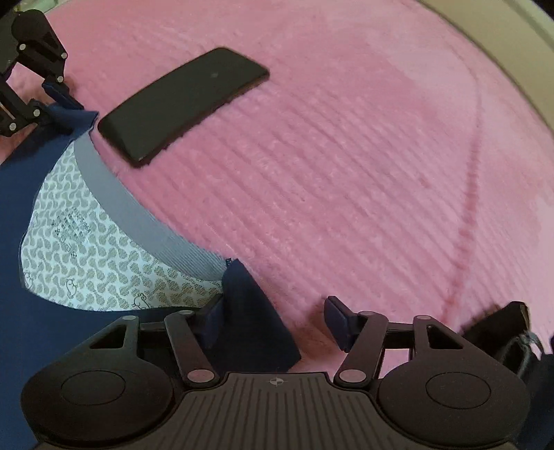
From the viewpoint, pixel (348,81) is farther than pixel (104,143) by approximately 5.0cm.
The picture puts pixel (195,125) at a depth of 15.3cm.
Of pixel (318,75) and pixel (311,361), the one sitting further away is pixel (318,75).
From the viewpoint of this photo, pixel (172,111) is 14.9cm away.
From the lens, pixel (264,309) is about 12.6cm away.
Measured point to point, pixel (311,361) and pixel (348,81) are 21.4cm apart.
